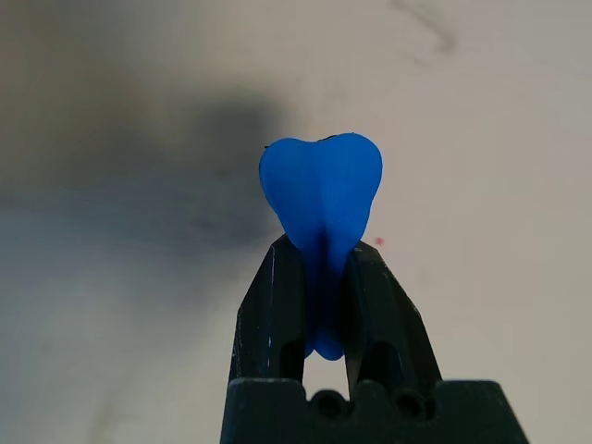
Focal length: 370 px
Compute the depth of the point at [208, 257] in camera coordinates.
roughly 184 mm
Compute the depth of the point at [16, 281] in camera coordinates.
roughly 184 mm
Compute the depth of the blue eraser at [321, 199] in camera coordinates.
roughly 101 mm
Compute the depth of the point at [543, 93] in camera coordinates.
roughly 177 mm
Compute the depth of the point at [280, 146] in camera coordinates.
roughly 99 mm
